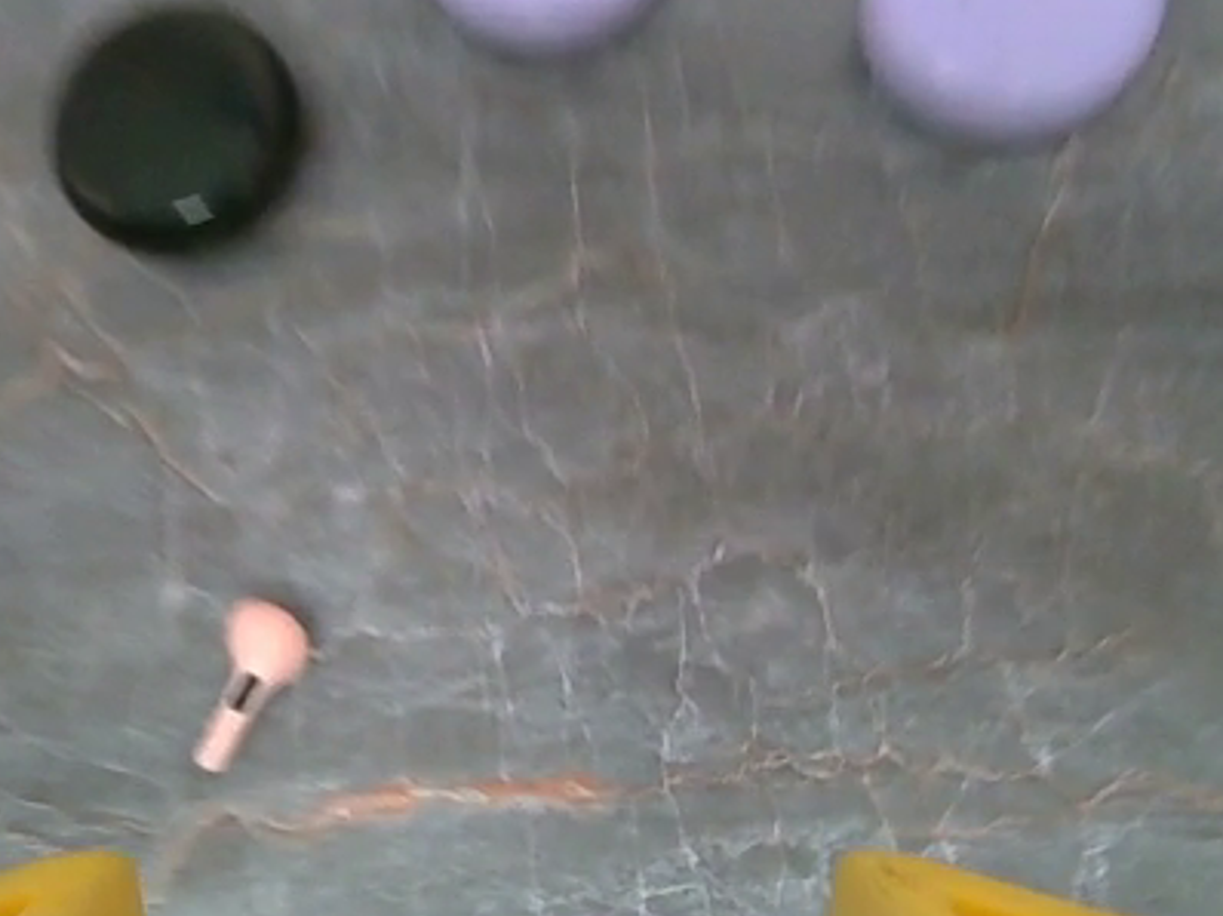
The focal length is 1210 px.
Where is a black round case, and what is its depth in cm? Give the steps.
Pixel: (182, 130)
Edge pixels: (53, 130), (302, 130)
Size in pixels = 302 - 53 = 249 px
True size ≈ 4.7 cm
Depth = focal length * true size / size in pixels = 1210 * 4.7 / 249 = 22.8 cm
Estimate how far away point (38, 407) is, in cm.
24.0
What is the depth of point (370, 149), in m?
0.23
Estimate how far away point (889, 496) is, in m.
0.21
